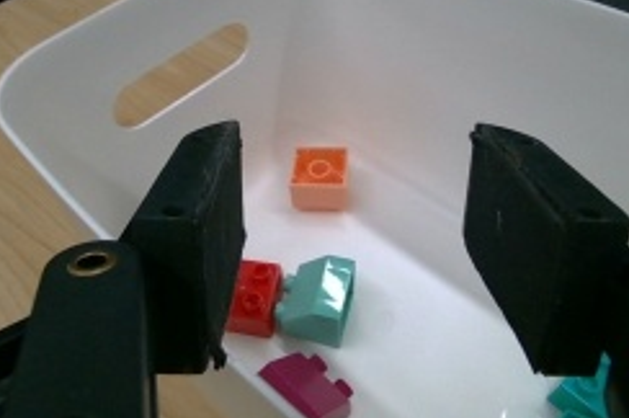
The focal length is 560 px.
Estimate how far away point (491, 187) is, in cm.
9.6
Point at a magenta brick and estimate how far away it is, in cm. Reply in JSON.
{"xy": [308, 383], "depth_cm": 24.2}
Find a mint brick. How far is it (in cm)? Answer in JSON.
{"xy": [320, 298], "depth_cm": 25.8}
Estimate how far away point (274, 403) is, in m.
0.12
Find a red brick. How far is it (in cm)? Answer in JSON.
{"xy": [251, 298], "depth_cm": 26.7}
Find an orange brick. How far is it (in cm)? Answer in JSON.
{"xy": [326, 179], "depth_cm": 31.8}
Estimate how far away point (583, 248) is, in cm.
7.3
